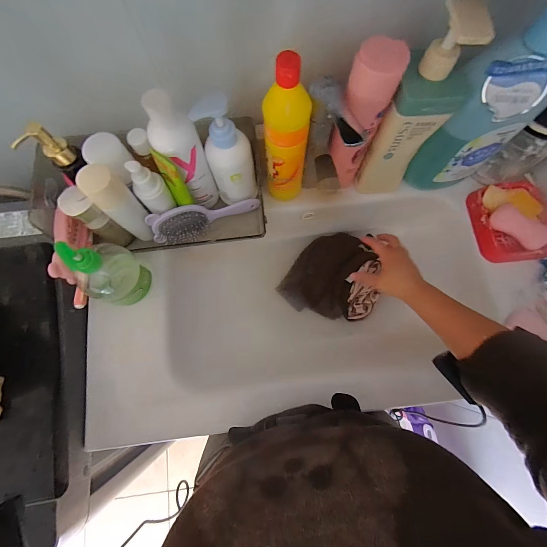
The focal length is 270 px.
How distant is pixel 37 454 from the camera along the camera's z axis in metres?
0.361

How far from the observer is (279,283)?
57.7cm

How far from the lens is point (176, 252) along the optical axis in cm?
48.7

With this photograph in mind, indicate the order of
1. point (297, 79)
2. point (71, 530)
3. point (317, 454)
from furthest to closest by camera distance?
point (71, 530) > point (297, 79) > point (317, 454)

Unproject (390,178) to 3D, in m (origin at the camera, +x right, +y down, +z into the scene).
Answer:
(0.207, -0.169, 0.477)

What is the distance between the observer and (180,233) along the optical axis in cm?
43.3

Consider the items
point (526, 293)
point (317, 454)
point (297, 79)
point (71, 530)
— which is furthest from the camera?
point (526, 293)

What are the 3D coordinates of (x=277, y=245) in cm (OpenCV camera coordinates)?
(0.9, -5.9, 56.7)

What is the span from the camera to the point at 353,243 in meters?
0.569

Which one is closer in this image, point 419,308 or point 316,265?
point 419,308

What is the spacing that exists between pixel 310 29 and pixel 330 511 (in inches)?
18.63

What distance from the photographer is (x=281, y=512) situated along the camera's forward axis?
0.629 ft

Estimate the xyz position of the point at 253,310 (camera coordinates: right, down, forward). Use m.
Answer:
(-0.041, 0.077, 0.555)

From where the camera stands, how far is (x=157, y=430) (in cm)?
44.4

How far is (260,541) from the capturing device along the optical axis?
0.585 feet

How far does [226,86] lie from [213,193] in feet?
0.514

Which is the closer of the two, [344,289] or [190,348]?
[190,348]

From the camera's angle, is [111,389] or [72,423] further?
[111,389]

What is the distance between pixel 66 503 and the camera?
0.368 m

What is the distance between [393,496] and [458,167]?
0.447 meters

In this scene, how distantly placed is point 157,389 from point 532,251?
2.197ft

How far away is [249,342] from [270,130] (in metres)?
0.370

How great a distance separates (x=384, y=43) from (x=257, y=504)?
45.7 centimetres
